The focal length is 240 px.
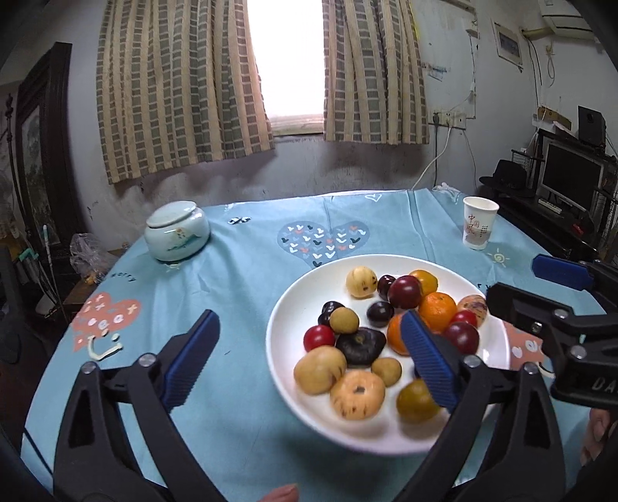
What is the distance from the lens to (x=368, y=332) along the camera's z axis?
212mm

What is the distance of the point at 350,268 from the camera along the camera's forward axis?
311 mm

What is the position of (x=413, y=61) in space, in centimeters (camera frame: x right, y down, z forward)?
(42.7, -74.8, 67.9)

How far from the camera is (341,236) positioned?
1.424ft

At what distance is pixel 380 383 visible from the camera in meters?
0.160

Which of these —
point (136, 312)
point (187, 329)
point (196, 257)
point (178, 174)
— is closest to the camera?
point (187, 329)

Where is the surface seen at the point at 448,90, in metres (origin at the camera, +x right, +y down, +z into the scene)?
(0.694, -0.763, 0.838)

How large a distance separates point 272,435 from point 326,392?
6.3 cm

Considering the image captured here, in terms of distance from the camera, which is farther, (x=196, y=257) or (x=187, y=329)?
(x=196, y=257)

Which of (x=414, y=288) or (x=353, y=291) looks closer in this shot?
(x=414, y=288)

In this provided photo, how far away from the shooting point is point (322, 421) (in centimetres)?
14.2

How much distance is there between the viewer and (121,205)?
38.43 inches

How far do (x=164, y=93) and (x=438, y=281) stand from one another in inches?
46.52

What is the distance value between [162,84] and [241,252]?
0.963 metres

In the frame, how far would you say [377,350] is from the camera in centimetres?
19.6

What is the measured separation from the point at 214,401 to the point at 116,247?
1383 mm

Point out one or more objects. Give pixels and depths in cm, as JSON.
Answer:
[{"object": "paper cup", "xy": [479, 228], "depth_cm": 33.8}, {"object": "small yellow fruit", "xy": [343, 320], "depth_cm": 21.2}, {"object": "white plate", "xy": [293, 293], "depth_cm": 26.7}, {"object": "pale ceramic lidded jar", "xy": [178, 231], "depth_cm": 37.6}]

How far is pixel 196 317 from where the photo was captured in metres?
0.275
